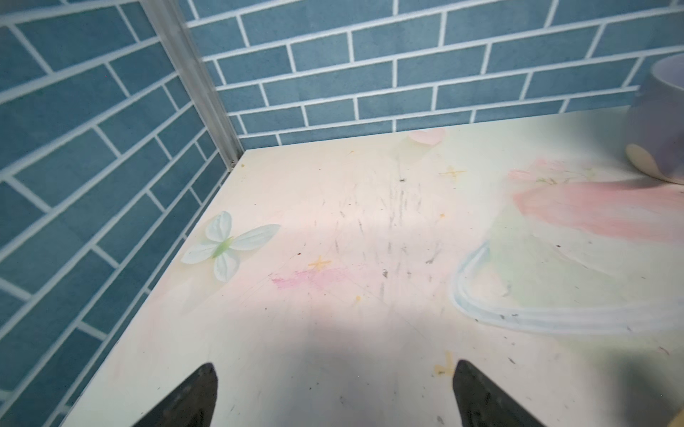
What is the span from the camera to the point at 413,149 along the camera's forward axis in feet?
1.145

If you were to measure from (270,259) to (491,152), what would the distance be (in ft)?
1.015

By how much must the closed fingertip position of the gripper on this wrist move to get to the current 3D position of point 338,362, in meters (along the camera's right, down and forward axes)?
(0.005, 0.040, 0.088)

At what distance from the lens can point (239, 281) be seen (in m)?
0.250

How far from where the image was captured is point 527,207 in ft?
0.802

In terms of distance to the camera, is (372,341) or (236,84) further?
(236,84)

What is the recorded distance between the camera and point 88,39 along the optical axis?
26.4cm

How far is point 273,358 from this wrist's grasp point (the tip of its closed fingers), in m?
0.117

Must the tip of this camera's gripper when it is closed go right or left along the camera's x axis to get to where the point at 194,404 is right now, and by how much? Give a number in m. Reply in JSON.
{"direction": "left", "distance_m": 0.043}

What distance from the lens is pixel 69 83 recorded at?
246 mm

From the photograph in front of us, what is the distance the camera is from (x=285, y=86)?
405 millimetres

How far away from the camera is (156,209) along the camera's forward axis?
1.099 feet

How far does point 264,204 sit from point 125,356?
0.202 meters

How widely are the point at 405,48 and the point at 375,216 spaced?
0.249 m

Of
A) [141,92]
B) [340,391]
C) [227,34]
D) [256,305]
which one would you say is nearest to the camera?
[340,391]

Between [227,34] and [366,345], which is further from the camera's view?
[227,34]

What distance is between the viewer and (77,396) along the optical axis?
242 mm

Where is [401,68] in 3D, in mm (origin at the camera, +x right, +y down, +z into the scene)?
(104, -234, 363)

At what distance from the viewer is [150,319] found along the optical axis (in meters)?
0.239

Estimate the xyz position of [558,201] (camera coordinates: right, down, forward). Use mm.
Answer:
(229, -30, 243)

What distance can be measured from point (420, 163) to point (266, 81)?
28.6 cm

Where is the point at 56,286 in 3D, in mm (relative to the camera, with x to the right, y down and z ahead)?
(-265, 47, 230)

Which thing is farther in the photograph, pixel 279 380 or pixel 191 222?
pixel 191 222

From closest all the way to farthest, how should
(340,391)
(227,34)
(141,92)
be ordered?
(340,391) → (141,92) → (227,34)

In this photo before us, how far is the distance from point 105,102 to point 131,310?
23.2cm

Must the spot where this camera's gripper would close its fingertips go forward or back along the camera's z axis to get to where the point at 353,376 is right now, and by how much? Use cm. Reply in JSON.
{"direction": "forward", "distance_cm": 7.9}

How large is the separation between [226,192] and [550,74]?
1.636 feet
